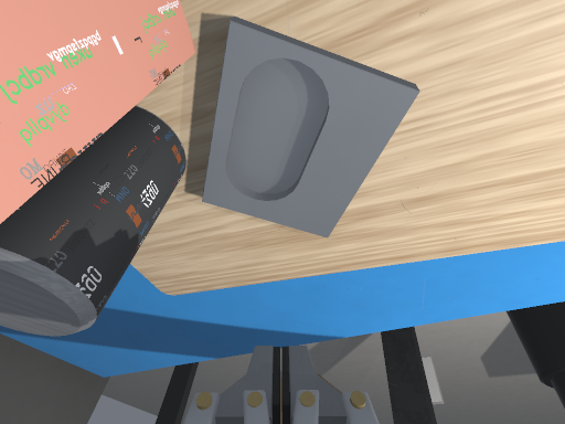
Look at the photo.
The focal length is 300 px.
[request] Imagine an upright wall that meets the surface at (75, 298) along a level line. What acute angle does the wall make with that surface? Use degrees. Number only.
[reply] 44
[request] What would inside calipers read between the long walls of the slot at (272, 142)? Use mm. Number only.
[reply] 51
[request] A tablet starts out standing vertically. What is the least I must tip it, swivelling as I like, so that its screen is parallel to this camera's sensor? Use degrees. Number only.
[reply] 47
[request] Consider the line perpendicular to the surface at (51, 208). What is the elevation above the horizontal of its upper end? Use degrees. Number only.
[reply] 0
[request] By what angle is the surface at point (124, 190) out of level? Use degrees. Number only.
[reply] 90
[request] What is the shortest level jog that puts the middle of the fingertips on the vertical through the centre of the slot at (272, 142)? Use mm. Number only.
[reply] 31
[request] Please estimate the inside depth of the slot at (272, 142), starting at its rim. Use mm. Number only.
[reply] 8
